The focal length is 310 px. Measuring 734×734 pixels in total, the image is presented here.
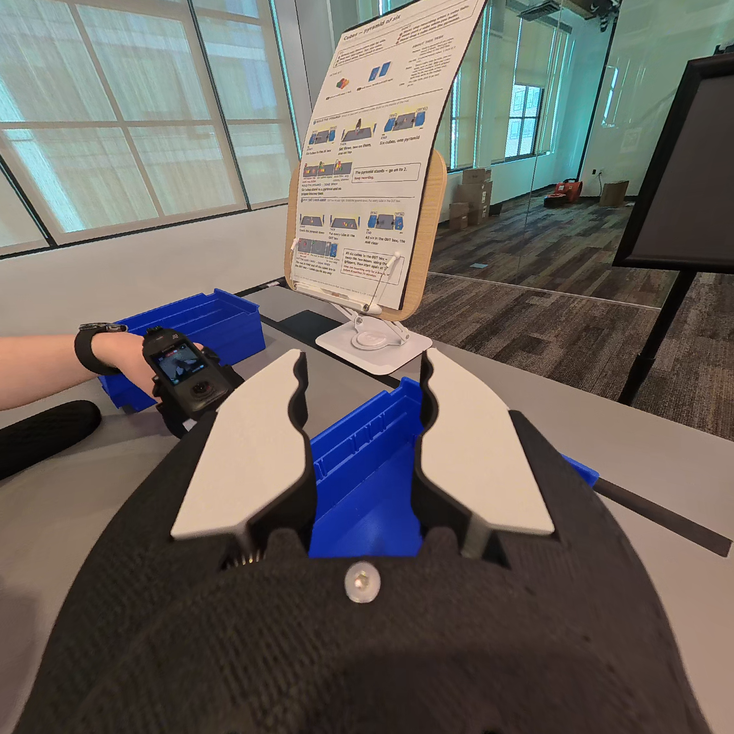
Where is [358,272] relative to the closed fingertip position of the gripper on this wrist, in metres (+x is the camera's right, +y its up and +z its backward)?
(-0.013, 0.148, -0.356)

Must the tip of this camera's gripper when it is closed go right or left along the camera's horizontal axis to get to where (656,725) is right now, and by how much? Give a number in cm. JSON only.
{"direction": "right", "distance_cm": 3.7}

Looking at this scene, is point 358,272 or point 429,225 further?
point 358,272

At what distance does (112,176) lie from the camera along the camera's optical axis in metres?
2.30

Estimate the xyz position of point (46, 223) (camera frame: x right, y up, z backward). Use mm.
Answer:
(-2226, 995, -2141)

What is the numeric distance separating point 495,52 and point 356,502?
22.746 ft

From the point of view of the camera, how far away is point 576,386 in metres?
1.55

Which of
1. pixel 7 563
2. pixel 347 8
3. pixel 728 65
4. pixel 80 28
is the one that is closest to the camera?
pixel 7 563

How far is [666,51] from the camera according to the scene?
421.4 cm

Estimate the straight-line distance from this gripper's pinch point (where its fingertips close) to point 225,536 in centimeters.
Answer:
9.7

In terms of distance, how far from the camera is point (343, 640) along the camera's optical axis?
44 mm

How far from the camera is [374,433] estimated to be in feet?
1.22

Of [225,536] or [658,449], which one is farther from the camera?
[658,449]

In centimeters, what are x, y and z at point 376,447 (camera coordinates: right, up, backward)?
(1.2, -9.9, -37.9)

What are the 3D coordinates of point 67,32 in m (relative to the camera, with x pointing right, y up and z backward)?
(-1.900, 2.118, -1.951)

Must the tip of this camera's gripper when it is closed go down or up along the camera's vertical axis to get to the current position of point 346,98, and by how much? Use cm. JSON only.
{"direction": "up", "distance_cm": 42.7}

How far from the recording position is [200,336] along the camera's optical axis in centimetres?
56.8

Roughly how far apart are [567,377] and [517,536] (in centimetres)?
185.0

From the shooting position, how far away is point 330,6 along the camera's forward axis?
2754 mm

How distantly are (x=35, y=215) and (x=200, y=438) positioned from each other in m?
3.17

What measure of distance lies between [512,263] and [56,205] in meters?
3.85

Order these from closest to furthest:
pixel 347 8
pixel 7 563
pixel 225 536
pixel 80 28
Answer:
pixel 225 536, pixel 7 563, pixel 80 28, pixel 347 8

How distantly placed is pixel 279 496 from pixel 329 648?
3.1cm

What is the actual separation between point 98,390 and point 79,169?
2.58m

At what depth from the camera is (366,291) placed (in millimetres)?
495

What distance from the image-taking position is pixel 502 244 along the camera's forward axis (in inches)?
153.15
